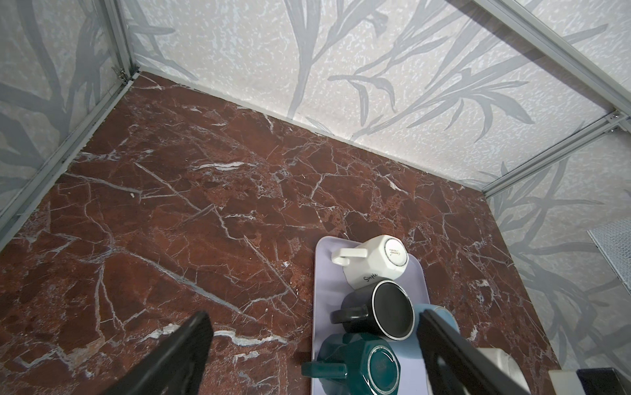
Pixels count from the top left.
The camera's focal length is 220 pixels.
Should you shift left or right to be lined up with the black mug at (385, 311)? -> right
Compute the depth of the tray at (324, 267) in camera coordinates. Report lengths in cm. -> 43.7 cm
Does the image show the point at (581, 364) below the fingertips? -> yes
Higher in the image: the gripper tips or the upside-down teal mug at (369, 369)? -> the gripper tips
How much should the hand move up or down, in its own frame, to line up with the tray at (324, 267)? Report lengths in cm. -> down by 22.4 cm
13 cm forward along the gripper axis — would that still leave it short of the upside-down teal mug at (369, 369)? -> no
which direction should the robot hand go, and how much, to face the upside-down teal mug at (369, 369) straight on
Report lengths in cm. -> right by 6.9 cm; down by 21.0 cm
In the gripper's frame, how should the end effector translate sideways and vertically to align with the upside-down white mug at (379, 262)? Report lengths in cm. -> right by 11.1 cm; down by 16.9 cm
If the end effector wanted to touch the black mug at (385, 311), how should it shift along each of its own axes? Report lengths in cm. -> right by 11.1 cm; down by 20.9 cm; forward by 16.5 cm
